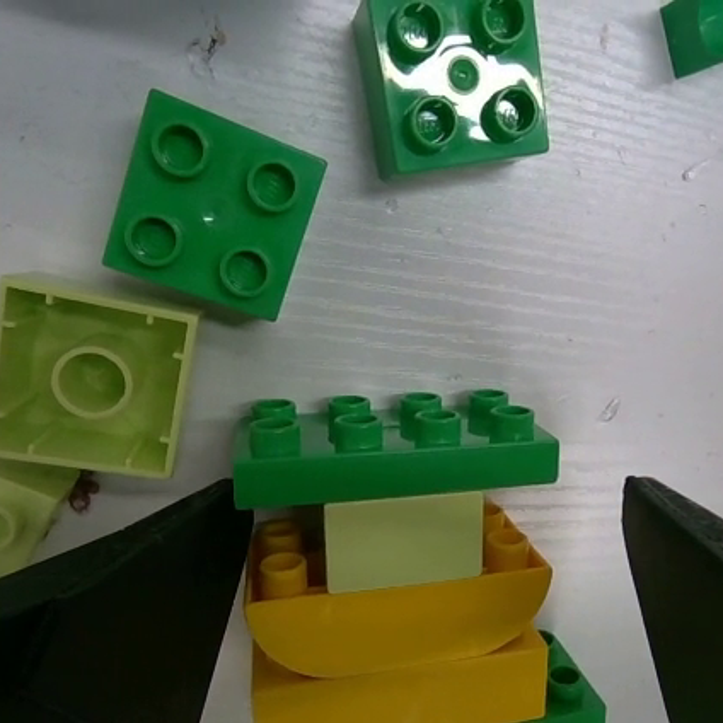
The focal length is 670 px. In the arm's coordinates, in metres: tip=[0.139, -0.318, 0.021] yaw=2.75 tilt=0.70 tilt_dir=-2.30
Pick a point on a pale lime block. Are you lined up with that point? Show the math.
Pale lime block: at (404, 541)
Spot straight below the gripper: (430, 491)
Error right in the image ≈ -0.010 m
Error up in the image ≈ -0.002 m
Image right, in the arm's axes = (cos(yaw), sin(yaw)) = (cos(2.75), sin(2.75)) = (-0.924, 0.382)
Image up, in the arm's axes = (-sin(yaw), cos(yaw)) = (-0.382, -0.924)
Move = error right × image right + error up × image up = -0.010 × (-0.924, 0.382) + (-0.002) × (-0.382, -0.924) = (0.010, -0.002) m
Goal = tip + move = (0.139, -0.318) + (0.010, -0.002) = (0.149, -0.320) m
Length of the move = √(0.010² + (-0.002)²) = 0.010 m
Lined up (within 0.02 m)? 0.010 < 0.02, so yes
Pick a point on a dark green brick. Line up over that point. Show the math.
Dark green brick: at (215, 208)
Spot straight below the gripper: (430, 491)
Error right in the image ≈ -0.040 m
Error up in the image ≈ 0.059 m
Image right, in the arm's axes = (cos(yaw), sin(yaw)) = (cos(2.75), sin(2.75)) = (-0.924, 0.382)
Image up, in the arm's axes = (-sin(yaw), cos(yaw)) = (-0.382, -0.924)
Move = error right × image right + error up × image up = -0.040 × (-0.924, 0.382) + 0.059 × (-0.382, -0.924) = (0.014, -0.070) m
Goal = tip + move = (0.139, -0.318) + (0.014, -0.070) = (0.153, -0.388) m
Length of the move = √(0.014² + (-0.070)²) = 0.071 m
Lined up to begin with (within 0.02 m)? 0.071 ≥ 0.02, so no
